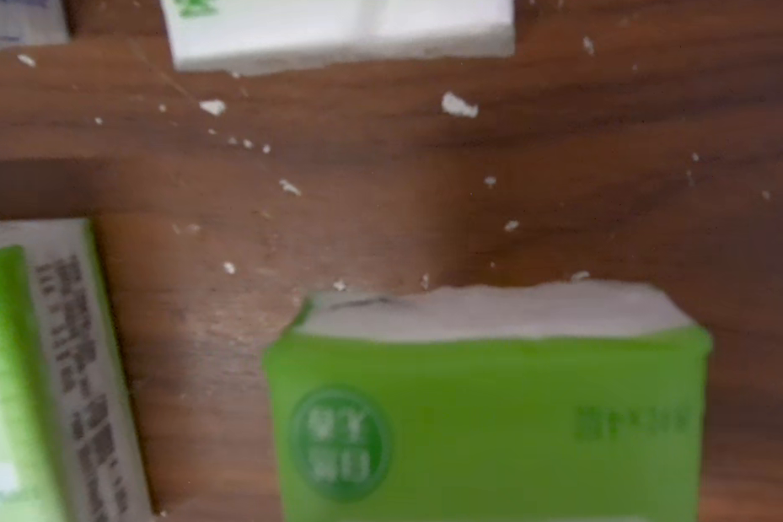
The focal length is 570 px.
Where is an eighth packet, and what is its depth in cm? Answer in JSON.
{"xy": [491, 433], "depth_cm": 6.8}
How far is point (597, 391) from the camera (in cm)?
6.8
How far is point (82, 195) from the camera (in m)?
0.127
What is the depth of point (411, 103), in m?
0.116
